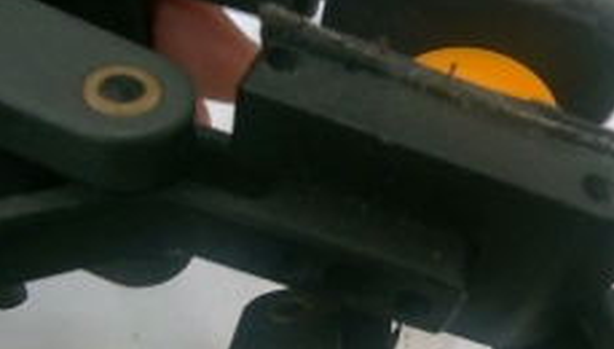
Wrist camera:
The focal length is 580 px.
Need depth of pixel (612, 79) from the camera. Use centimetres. Around 6.8 centimetres
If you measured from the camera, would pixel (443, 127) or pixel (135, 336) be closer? Pixel (443, 127)
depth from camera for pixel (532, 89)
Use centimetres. Around 6.5 centimetres
